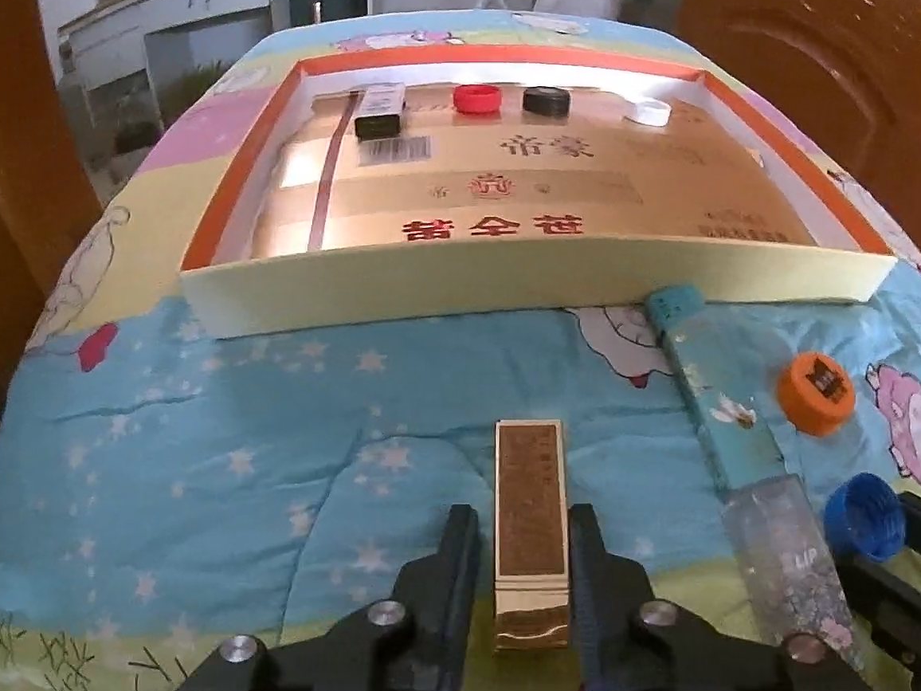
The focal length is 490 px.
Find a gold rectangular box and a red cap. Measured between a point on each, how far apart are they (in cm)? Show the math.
Gold rectangular box: at (529, 497), depth ~ 11.6 cm
Red cap: at (477, 100), depth ~ 25.2 cm
Difference in the image plane ~ 20.1 cm
Depth difference = 25.2 - 11.6 = 13.6 cm
Straight-line distance = sqrt(difference in the image plane**2 + depth difference**2) = sqrt(20.1**2 + 13.6**2) = 24.3 cm
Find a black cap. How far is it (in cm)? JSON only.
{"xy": [546, 100], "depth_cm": 25.9}
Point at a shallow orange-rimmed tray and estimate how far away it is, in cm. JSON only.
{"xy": [529, 294], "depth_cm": 16.7}
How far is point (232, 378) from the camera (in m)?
0.143
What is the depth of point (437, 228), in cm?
19.3
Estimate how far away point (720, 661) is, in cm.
6.5
